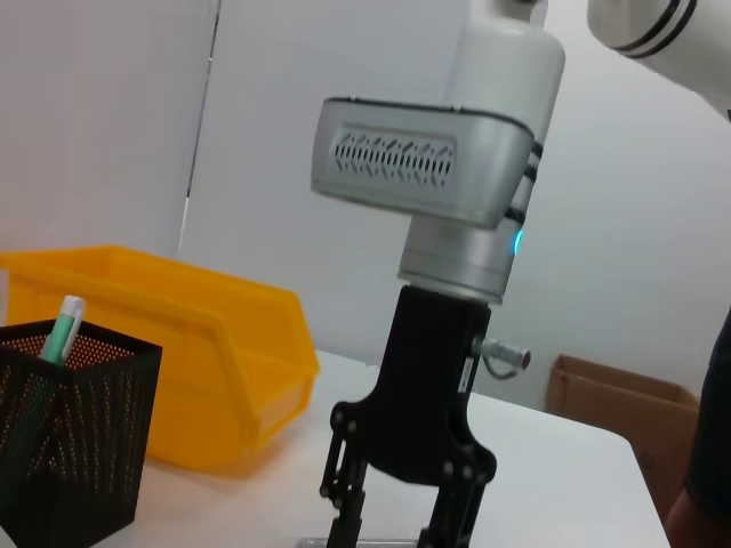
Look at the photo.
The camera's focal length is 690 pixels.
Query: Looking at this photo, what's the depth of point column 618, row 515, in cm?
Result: approximately 57.2 cm
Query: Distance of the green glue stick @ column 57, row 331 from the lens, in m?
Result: approximately 0.389 m
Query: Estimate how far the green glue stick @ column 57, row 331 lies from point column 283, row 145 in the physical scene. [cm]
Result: approximately 53.2 cm
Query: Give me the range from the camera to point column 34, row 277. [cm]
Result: approximately 49.8 cm
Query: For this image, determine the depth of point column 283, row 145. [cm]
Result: approximately 87.8 cm
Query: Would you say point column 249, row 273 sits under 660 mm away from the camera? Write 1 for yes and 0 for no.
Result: 0
